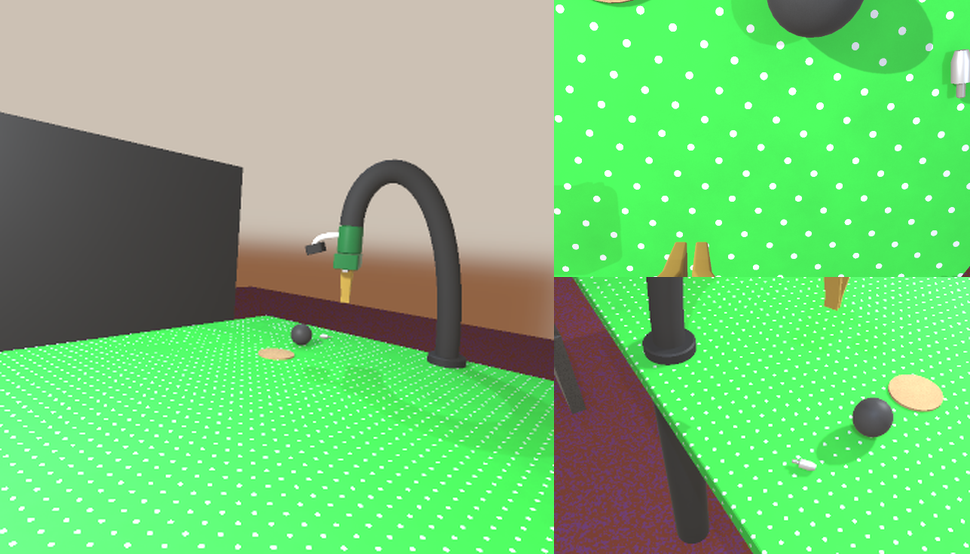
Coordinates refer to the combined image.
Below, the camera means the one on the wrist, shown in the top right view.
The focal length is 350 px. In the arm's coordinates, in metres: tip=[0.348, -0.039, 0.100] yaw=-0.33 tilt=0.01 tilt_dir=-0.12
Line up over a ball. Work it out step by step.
Ball: pixel (815, 1)
Going straight down, the gripper lands at: (704, 156)
Gap right in the picture ≈ 0.058 m
Gap up in the picture ≈ 0.101 m
Picture right, in the arm's axes = (cos(yaw), sin(yaw)) = (cos(-0.33), sin(-0.33)) = (0.946, -0.324)
Picture up, in the arm's axes = (-sin(yaw), cos(yaw)) = (0.324, 0.946)
Move = gap right × picture right + gap up × picture up = 0.058 × (0.946, -0.324) + 0.101 × (0.324, 0.946) = (0.088, 0.077) m
Goal = tip + move = (0.348, -0.039) + (0.088, 0.077) = (0.436, 0.038) m
Length of the move = √(0.088² + 0.077²) = 0.117 m
Lined up to begin with (within 0.02 m)? 0.117 ≥ 0.02, so no
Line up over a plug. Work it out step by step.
Plug: pixel (960, 71)
Going straight down, the gripper lands at: (704, 156)
Gap right in the picture ≈ 0.172 m
Gap up in the picture ≈ 0.065 m
Picture right, in the arm's axes = (cos(yaw), sin(yaw)) = (cos(-0.33), sin(-0.33)) = (0.946, -0.324)
Picture up, in the arm's axes = (-sin(yaw), cos(yaw)) = (0.324, 0.946)
Move = gap right × picture right + gap up × picture up = 0.172 × (0.946, -0.324) + 0.065 × (0.324, 0.946) = (0.184, 0.006) m
Goal = tip + move = (0.348, -0.039) + (0.184, 0.006) = (0.532, -0.033) m
Length of the move = √(0.184² + 0.006²) = 0.184 m
Lined up to begin with (within 0.02 m)? 0.184 ≥ 0.02, so no
